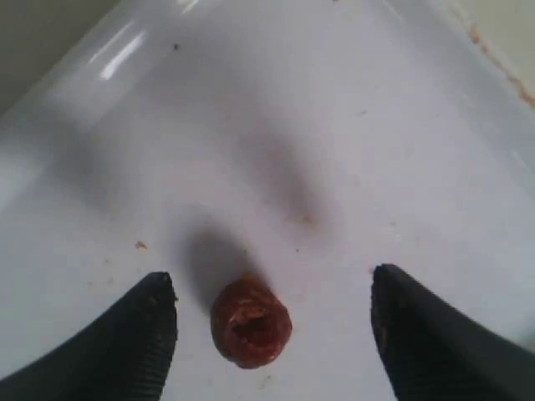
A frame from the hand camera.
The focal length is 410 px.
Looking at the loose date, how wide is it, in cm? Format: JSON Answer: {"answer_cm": 2.5}
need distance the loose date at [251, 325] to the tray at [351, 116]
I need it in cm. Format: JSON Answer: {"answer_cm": 7.6}
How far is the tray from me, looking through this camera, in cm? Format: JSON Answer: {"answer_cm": 14.0}
